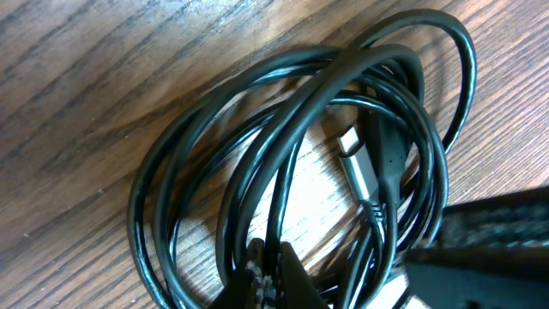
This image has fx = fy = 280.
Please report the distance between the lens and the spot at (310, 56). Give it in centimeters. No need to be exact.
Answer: About 9 centimeters.
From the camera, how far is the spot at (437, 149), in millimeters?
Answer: The camera is 107 millimeters from the spot at (437, 149).
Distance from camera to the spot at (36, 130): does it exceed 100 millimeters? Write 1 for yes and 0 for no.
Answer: 0
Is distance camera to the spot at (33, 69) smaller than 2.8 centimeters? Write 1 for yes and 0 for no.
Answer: 0
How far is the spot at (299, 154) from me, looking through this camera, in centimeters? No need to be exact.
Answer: 10 centimeters from the camera.
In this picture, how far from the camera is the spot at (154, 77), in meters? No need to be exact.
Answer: About 0.08 meters from the camera.
